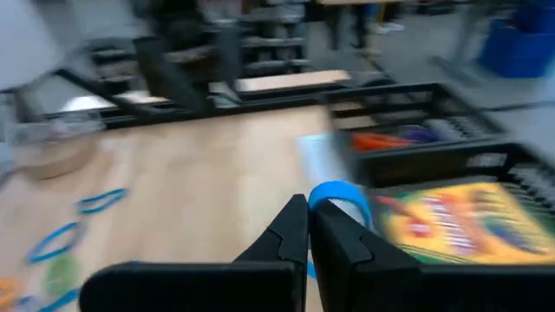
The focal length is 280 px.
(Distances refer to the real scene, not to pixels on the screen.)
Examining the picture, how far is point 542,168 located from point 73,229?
0.567 meters

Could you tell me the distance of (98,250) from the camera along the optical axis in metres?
0.390

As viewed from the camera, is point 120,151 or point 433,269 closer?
point 433,269

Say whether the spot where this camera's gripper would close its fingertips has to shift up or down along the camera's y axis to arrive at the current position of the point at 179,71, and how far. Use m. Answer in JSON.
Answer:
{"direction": "up", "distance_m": 0.100}

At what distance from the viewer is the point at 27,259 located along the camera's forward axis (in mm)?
382

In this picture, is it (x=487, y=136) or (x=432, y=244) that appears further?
(x=487, y=136)

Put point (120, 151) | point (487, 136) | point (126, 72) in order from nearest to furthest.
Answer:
1. point (487, 136)
2. point (126, 72)
3. point (120, 151)

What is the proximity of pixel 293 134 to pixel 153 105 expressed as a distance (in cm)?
34.7

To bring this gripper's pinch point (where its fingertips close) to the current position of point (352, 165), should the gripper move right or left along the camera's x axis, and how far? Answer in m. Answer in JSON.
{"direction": "right", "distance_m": 0.054}

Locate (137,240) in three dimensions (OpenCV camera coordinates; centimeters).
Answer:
(-20.4, 12.0, 40.2)

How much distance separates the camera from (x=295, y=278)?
35mm

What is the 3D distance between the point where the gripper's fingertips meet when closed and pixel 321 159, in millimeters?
208

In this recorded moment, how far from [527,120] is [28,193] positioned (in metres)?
2.801

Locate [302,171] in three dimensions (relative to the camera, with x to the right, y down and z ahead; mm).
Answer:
(42, 24, 501)

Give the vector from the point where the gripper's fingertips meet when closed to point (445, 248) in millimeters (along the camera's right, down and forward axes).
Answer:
(101, 42, 77)

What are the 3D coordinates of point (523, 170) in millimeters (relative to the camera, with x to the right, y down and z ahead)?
(206, 11, 233)

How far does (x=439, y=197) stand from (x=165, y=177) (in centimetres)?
43.6

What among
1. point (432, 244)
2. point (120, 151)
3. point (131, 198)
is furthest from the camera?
point (120, 151)

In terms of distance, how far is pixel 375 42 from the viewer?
347.5 centimetres

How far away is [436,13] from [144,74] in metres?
4.779

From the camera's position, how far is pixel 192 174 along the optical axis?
0.504 meters

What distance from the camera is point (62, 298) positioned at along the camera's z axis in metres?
0.338

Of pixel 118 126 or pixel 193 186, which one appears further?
pixel 118 126

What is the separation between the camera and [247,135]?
591 mm

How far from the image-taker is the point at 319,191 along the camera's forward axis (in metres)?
0.101

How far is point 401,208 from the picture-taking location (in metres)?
0.213

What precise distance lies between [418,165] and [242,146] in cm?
38.1
